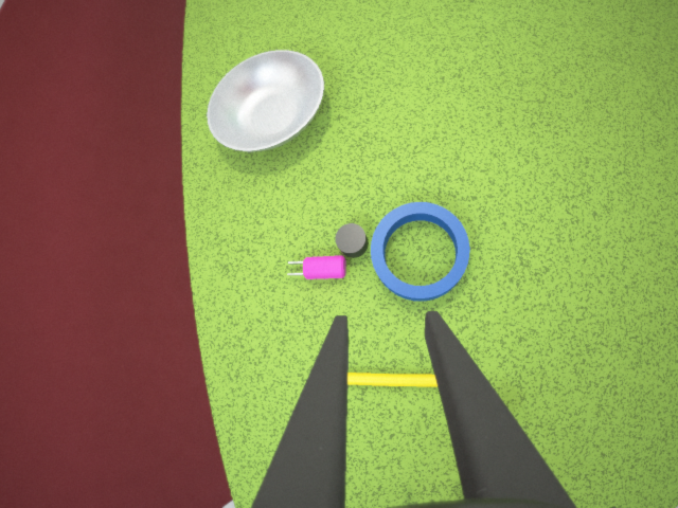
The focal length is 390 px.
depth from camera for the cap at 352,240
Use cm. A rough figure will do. 41 centimeters
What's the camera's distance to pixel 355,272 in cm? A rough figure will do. 42 centimeters
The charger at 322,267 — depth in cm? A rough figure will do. 41 centimeters
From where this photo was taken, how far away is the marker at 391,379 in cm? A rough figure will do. 38 centimeters
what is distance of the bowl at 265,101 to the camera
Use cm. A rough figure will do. 50 centimeters
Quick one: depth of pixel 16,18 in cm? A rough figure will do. 48 centimeters
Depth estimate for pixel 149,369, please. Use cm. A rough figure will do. 74 centimeters
